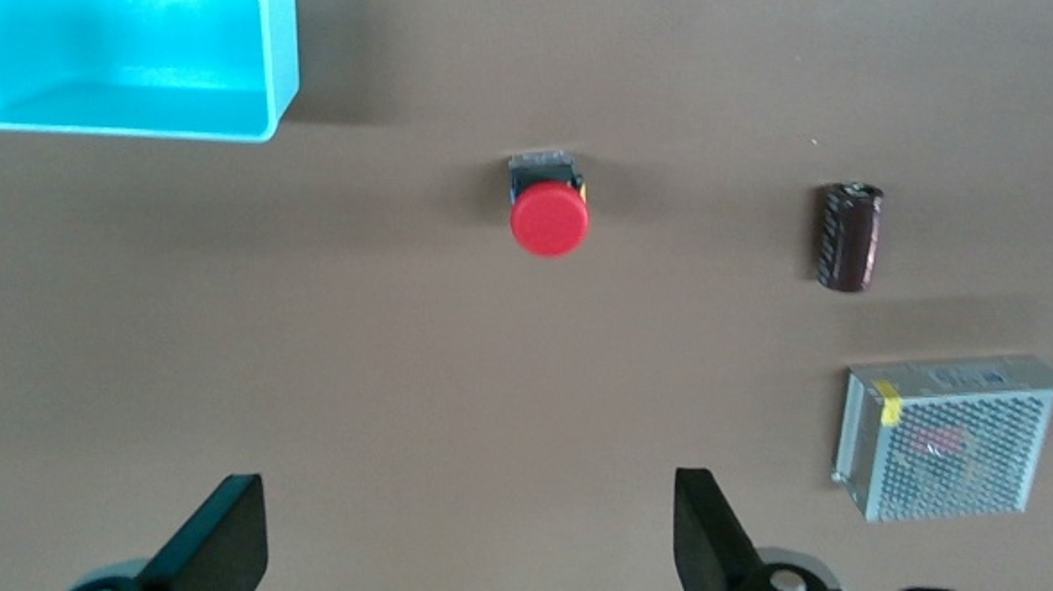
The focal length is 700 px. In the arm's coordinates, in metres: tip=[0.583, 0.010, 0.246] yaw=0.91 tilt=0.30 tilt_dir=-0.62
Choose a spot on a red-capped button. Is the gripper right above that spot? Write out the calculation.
Red-capped button: pixel (550, 215)
Going straight down, the gripper lands at: (491, 166)
Offset right in the image ≈ 0.029 m
Offset up in the image ≈ -0.003 m
Image right, in the arm's axes = (cos(yaw), sin(yaw)) = (cos(0.91), sin(0.91)) = (0.614, 0.790)
Image up, in the arm's axes = (-sin(yaw), cos(yaw)) = (-0.790, 0.614)
Move = offset right × image right + offset up × image up = 0.029 × (0.614, 0.790) + (-0.003) × (-0.790, 0.614) = (0.020, 0.021) m
Target = tip + move = (0.583, 0.010) + (0.020, 0.021) = (0.603, 0.031) m
Distance to move = √(0.020² + 0.021²) = 0.029 m
Lined up (within 0.02 m)? 0.029 ≥ 0.02, so no
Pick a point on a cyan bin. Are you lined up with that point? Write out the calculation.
Cyan bin: pixel (119, 15)
Going straight down, the gripper lands at: (491, 166)
Offset right in the image ≈ -0.198 m
Offset up in the image ≈ 0.090 m
Image right, in the arm's axes = (cos(yaw), sin(yaw)) = (cos(0.91), sin(0.91)) = (0.614, 0.790)
Image up, in the arm's axes = (-sin(yaw), cos(yaw)) = (-0.790, 0.614)
Move = offset right × image right + offset up × image up = -0.198 × (0.614, 0.790) + 0.090 × (-0.790, 0.614) = (-0.193, -0.101) m
Target = tip + move = (0.583, 0.010) + (-0.193, -0.101) = (0.390, -0.091) m
Distance to move = √((-0.193)² + (-0.101)²) = 0.218 m
Lined up (within 0.02 m)? 0.218 ≥ 0.02, so no
